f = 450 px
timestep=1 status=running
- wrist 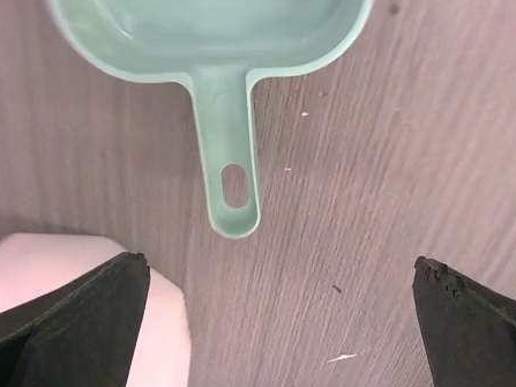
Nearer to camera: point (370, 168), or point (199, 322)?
point (370, 168)
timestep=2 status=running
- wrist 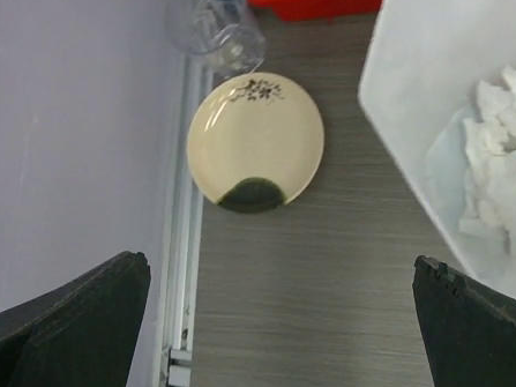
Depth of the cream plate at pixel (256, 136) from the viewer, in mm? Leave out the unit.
494
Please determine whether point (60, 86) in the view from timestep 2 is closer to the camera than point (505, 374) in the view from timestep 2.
No
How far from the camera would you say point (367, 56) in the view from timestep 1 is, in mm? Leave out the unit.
223
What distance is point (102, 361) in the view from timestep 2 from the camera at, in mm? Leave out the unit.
113
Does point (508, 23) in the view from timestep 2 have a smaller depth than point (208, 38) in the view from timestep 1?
No
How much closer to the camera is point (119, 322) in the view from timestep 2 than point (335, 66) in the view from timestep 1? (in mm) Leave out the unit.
103
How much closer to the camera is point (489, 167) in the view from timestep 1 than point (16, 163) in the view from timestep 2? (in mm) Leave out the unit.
117
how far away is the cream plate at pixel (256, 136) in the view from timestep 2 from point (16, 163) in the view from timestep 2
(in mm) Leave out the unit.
231
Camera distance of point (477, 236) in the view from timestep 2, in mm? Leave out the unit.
413
